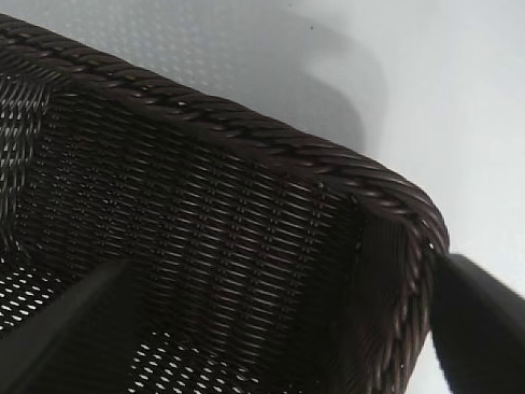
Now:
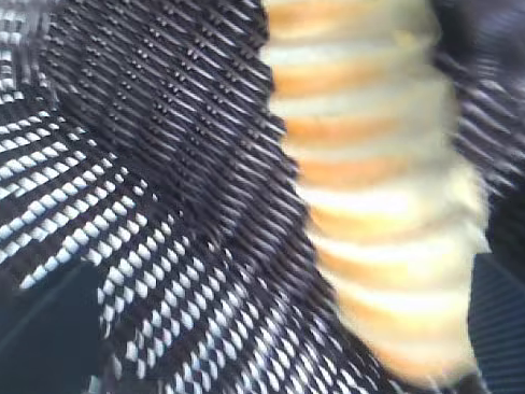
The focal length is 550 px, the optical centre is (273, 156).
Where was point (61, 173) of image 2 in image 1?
[38, 306]
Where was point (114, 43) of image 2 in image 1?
[61, 208]
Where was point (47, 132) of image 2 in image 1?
[25, 281]
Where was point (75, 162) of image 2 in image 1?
[47, 296]
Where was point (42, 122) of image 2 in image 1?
[21, 275]
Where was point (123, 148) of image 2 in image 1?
[79, 278]
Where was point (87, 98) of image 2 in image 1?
[49, 250]
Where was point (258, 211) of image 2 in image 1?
[182, 299]
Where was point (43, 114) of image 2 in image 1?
[21, 269]
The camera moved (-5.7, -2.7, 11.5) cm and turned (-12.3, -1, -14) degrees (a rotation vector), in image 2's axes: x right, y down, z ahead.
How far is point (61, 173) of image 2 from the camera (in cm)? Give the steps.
Match in image 1: (38, 306)
Lens distortion: small
Without the rotation = (38, 306) rotated by (12.3, 1, 14) degrees = (40, 127)
Disparity in y = 127 - 173 = -46 px
Pixels from centre = 127 - 156 = -29 px
Depth = (focal length × move down - pixels from centre × move ahead) / disparity = (550 × (-2.7) - (-29) × 11.5) / (-46) = (-1485 - (-333.5)) / (-46) = -1151.5 / (-46) = 25.0 cm
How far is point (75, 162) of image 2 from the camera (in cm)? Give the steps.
Match in image 1: (47, 296)
Lens distortion: small
Without the rotation = (47, 296) rotated by (12.3, 1, 14) degrees = (50, 120)
Disparity in y = 120 - 162 = -42 px
Pixels from centre = 120 - 156 = -36 px
Depth = (focal length × move down - pixels from centre × move ahead) / disparity = (550 × (-2.7) - (-36) × 11.5) / (-42) = (-1485 - (-414)) / (-42) = -1071 / (-42) = 25.5 cm
